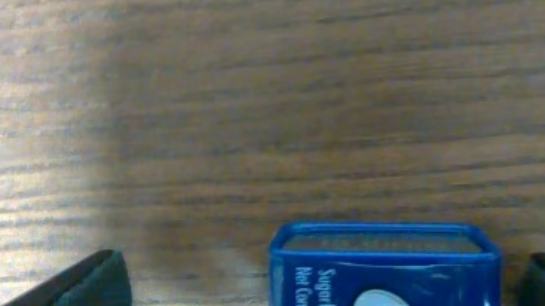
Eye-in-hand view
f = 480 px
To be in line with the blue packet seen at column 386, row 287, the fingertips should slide 1.2 cm right.
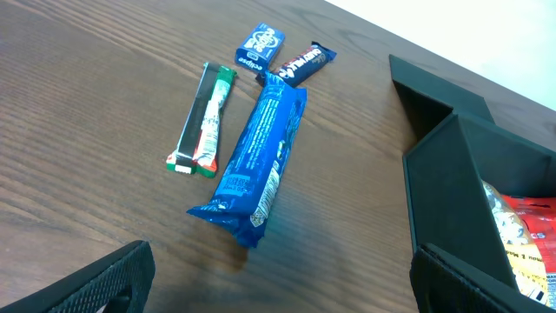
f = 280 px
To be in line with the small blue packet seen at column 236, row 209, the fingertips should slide 2.8 cm left.
